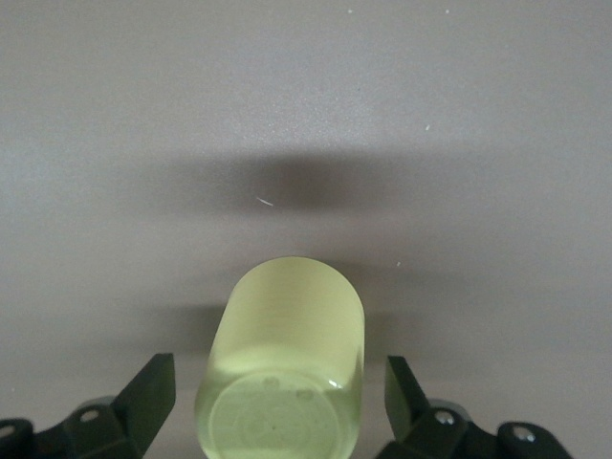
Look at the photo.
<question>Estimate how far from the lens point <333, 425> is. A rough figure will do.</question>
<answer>117 mm.</answer>
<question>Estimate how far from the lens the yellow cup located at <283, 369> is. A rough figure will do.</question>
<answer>113 mm.</answer>
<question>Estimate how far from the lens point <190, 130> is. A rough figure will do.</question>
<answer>187 mm.</answer>
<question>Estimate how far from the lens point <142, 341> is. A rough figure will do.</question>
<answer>208 mm.</answer>
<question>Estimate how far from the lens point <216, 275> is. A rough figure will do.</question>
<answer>200 mm.</answer>
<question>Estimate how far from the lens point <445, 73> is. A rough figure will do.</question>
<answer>178 mm.</answer>
